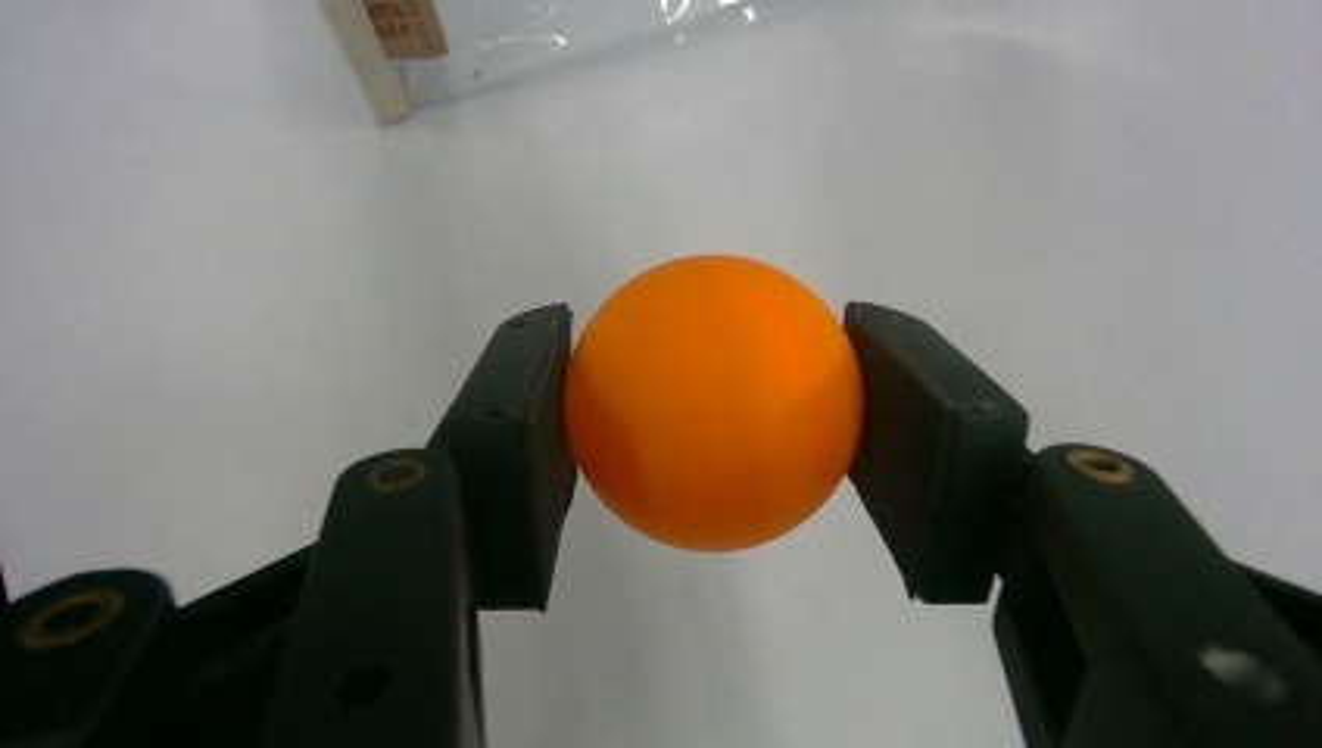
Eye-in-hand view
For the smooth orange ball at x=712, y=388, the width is 0.04 meters.
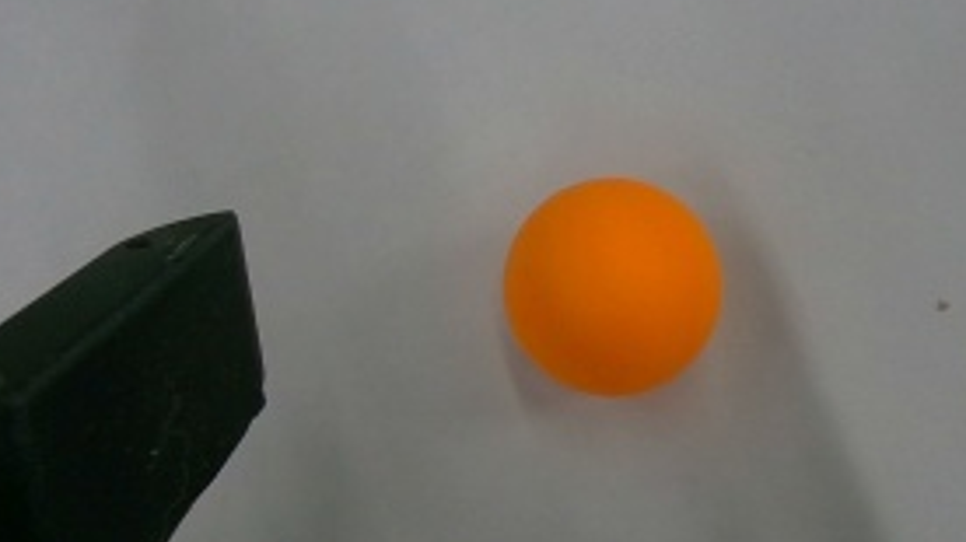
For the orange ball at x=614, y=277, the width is 0.04 meters.
